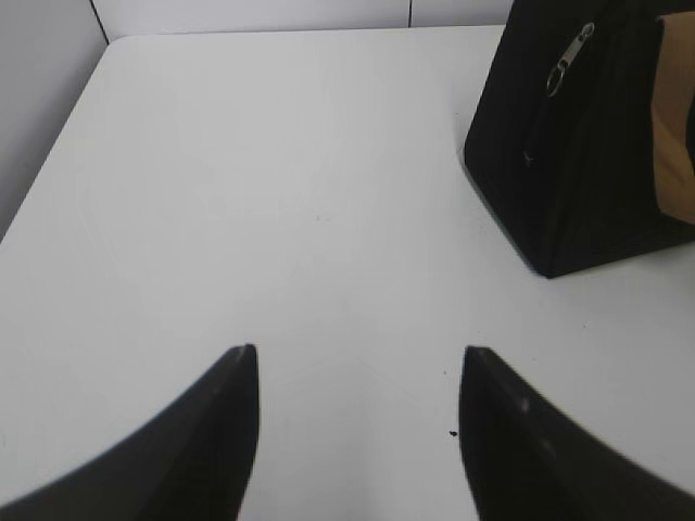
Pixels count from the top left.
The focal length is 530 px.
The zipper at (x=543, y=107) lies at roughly 0.348m from the camera.
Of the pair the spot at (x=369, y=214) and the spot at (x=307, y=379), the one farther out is the spot at (x=369, y=214).
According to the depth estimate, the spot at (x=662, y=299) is 0.374m from the camera.
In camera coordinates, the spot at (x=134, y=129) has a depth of 0.529m.
